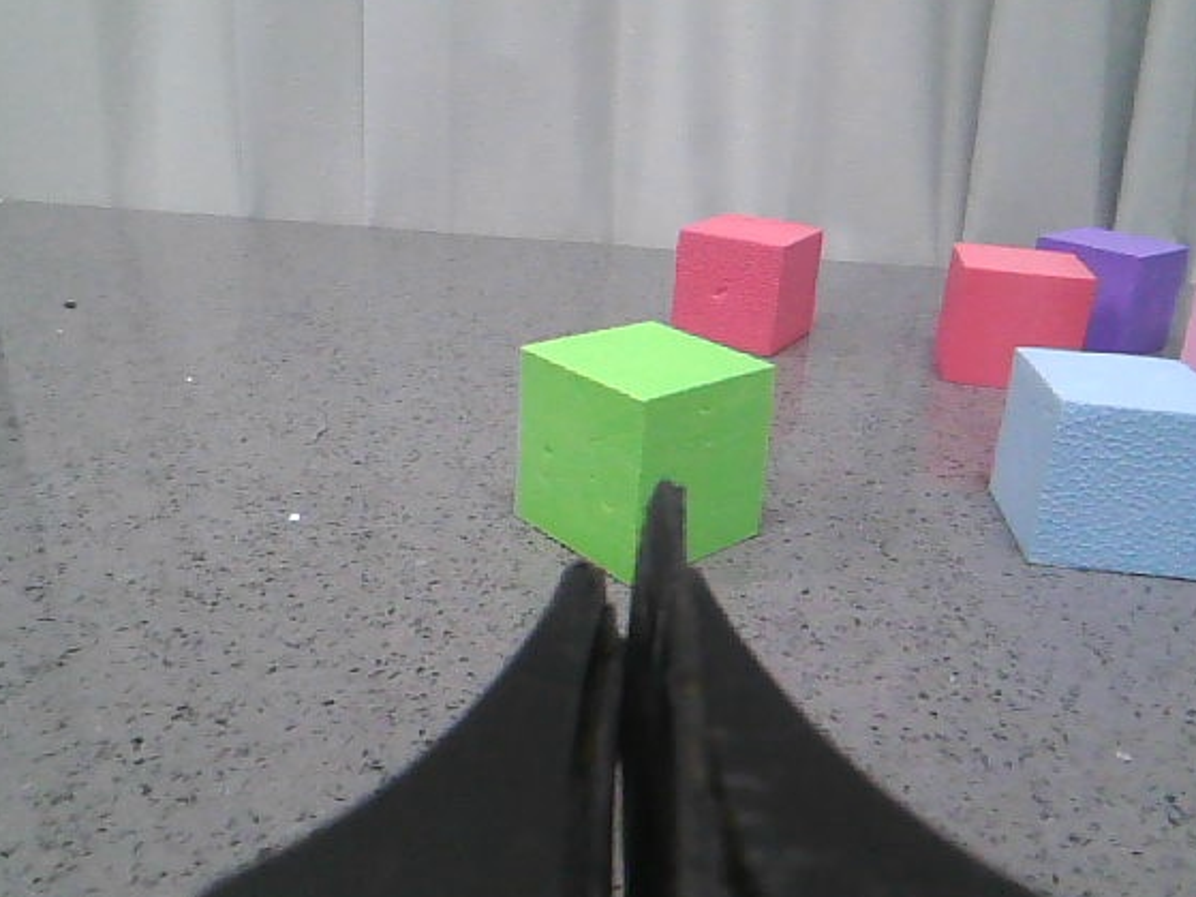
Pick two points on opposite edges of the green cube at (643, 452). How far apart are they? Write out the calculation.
Real size ≈ 8.3 cm
Edge pixels: (519, 448), (769, 457)
Size in pixels = √((769 − 519)² + (457 − 448)²) = 250 px
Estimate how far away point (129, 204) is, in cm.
78.6
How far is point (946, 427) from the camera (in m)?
0.469
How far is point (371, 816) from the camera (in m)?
0.068
